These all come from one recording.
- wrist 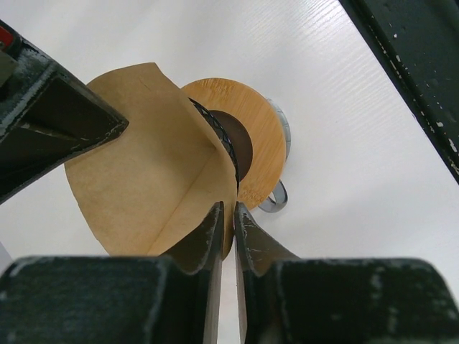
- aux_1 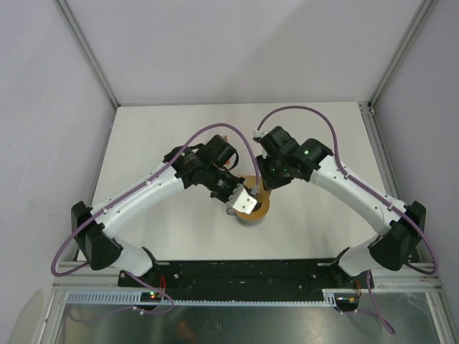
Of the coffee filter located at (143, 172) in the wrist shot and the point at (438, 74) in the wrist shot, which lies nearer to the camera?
coffee filter located at (143, 172) in the wrist shot
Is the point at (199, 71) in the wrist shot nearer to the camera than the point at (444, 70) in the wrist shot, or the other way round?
point at (444, 70) in the wrist shot
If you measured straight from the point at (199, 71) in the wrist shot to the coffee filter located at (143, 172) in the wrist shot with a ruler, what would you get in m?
0.198
